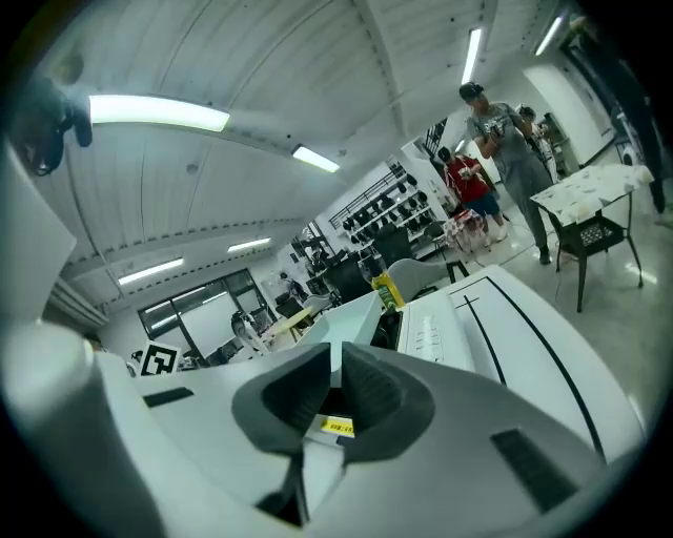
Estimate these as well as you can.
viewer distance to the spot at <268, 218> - 350.7 centimetres
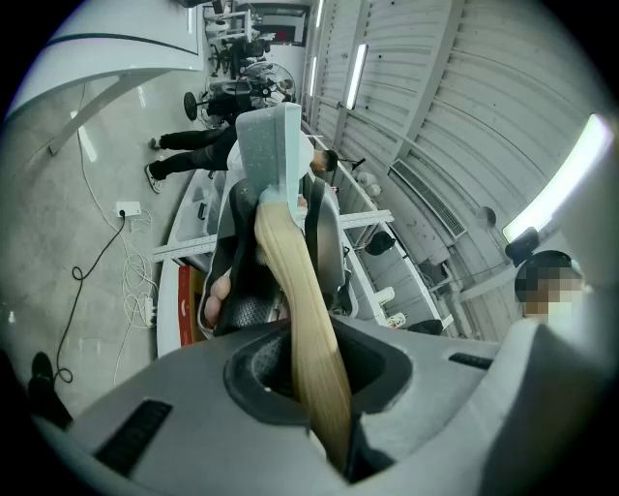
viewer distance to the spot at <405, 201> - 160.6 centimetres
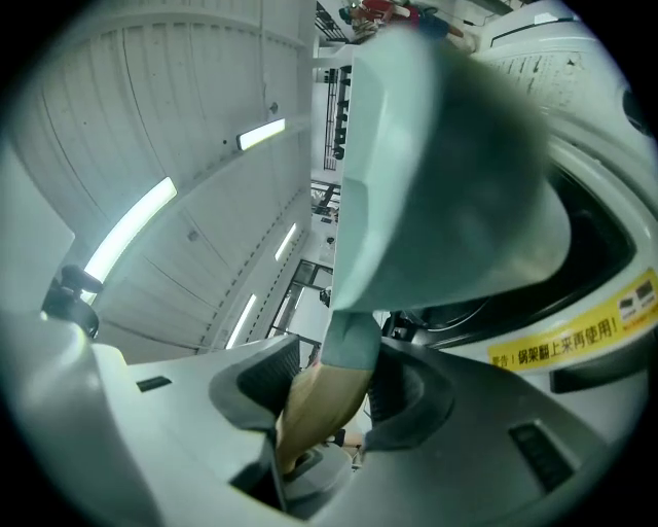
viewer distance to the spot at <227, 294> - 256.9 centimetres
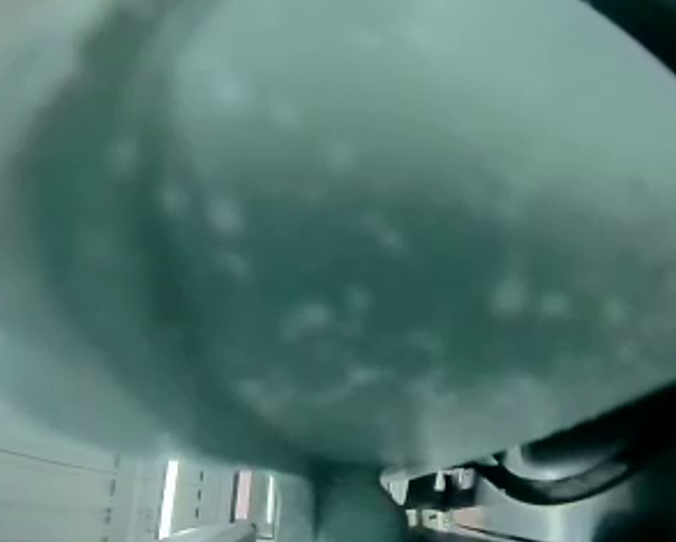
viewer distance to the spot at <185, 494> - 314.9 centimetres
